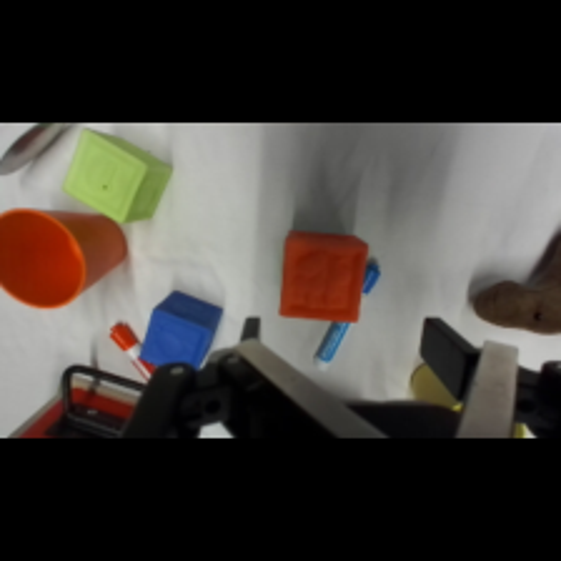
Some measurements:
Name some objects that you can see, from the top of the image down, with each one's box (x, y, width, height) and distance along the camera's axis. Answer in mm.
1. metal spoon: [0, 123, 68, 52], 257 mm
2. green cube block: [63, 130, 110, 93], 240 mm
3. orange cup: [0, 208, 128, 100], 272 mm
4. red cube block: [280, 230, 88, 93], 224 mm
5. brown plush toy: [473, 243, 88, 93], 241 mm
6. blue marker: [313, 260, 68, 108], 305 mm
7. blue cube block: [140, 291, 83, 77], 274 mm
8. red marker: [110, 323, 45, 58], 320 mm

